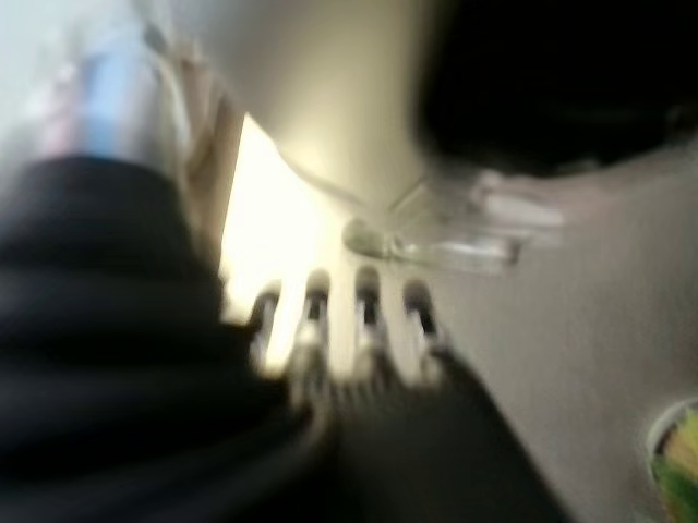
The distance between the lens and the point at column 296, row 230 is 57.7 cm.
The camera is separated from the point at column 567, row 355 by 54.3 cm.
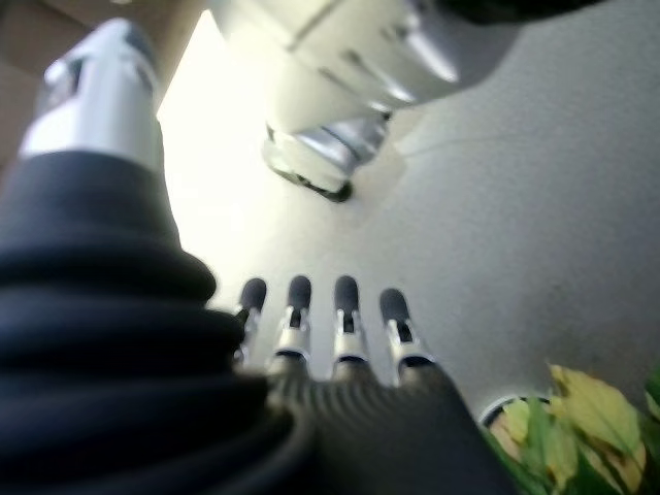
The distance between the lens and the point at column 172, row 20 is 46.6 cm.
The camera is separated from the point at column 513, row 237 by 58.2 cm.
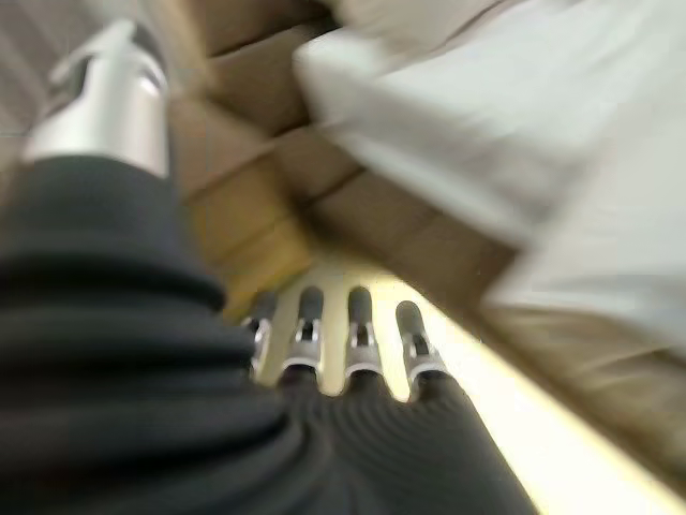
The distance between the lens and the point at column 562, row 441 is 49.1 cm.
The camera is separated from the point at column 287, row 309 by 69.8 cm.
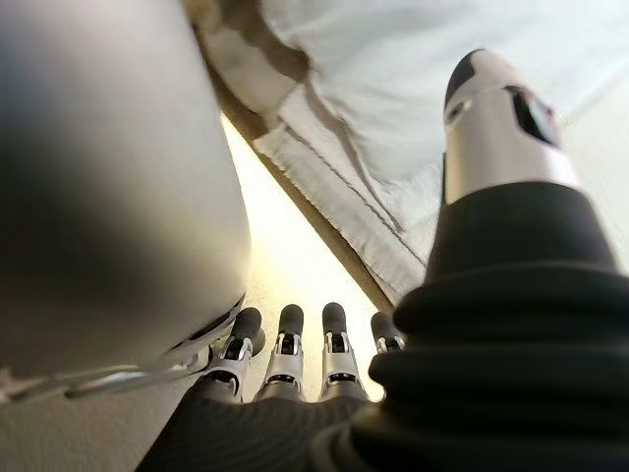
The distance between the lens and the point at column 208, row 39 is 47.7 cm.
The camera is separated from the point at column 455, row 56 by 32.4 cm.
